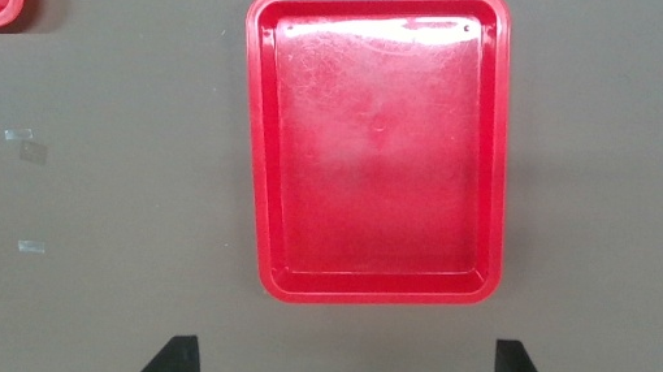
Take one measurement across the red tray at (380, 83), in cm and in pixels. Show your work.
True size ≈ 26.4 cm
Edges: (252, 145), (506, 145)
Size in pixels = 506 − 252 = 254 px
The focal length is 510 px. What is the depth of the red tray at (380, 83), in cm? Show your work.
Distance from the camera = focal length × true size / size in pixels = 510 × 26.4 / 254 = 53.0 cm
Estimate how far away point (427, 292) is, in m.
0.550
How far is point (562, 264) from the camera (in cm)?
57.0
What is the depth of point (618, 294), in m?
0.575
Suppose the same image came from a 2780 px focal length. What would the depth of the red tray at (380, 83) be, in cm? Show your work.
Distance from the camera = focal length × true size / size in pixels = 2780 × 26.4 / 254 = 288.9 cm
